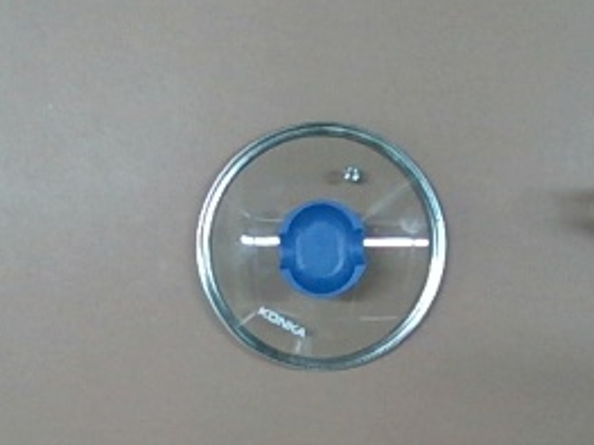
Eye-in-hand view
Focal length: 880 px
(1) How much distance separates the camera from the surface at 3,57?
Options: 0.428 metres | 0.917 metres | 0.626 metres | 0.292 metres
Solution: 0.626 metres
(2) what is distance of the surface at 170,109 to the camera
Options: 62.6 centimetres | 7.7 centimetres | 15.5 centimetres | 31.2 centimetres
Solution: 62.6 centimetres
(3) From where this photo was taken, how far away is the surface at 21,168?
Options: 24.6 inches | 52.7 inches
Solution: 24.6 inches
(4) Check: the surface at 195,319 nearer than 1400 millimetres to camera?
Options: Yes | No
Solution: Yes
